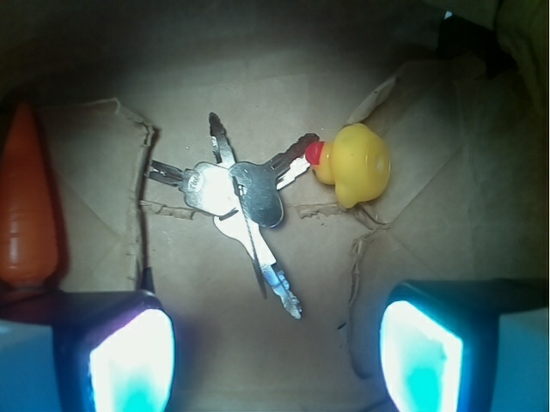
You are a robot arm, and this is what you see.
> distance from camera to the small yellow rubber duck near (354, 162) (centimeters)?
10.7 cm.
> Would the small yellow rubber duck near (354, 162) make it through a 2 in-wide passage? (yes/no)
Yes.
